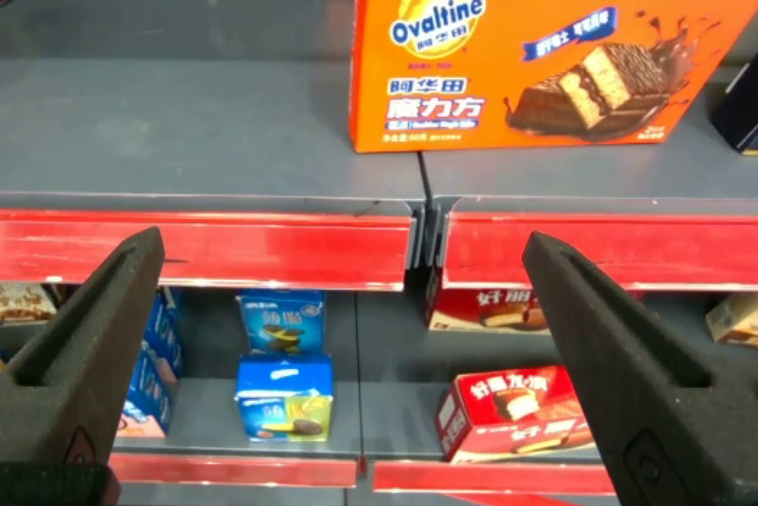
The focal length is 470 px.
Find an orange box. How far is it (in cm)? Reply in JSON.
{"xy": [483, 72], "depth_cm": 22.5}
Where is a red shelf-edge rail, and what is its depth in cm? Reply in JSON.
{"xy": [231, 250], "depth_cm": 24.2}
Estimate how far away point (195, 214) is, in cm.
23.7
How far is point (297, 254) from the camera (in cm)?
24.3
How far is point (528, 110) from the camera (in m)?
0.241
